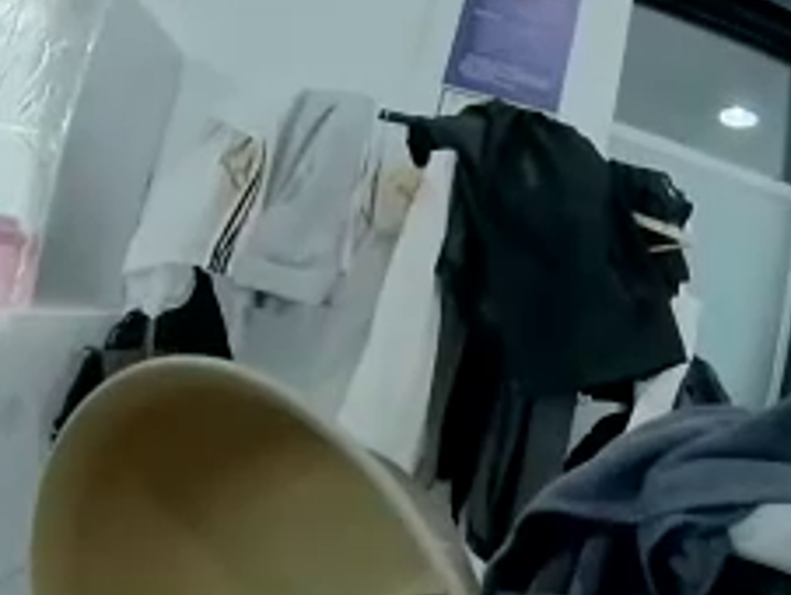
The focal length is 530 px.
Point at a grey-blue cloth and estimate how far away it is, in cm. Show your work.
Position in the image: (642, 519)
Edges: (624, 434), (726, 559)
Span in the image = sqrt((726 - 624)**2 + (559 - 434)**2) = 161 px
Real span ~ 5.8 cm
Distance from the camera = focal length * real span / span in the image = 530 * 5.8 / 161 = 19.1 cm
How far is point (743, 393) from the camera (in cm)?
171.2
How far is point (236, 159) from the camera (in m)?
0.885
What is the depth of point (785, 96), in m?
1.791
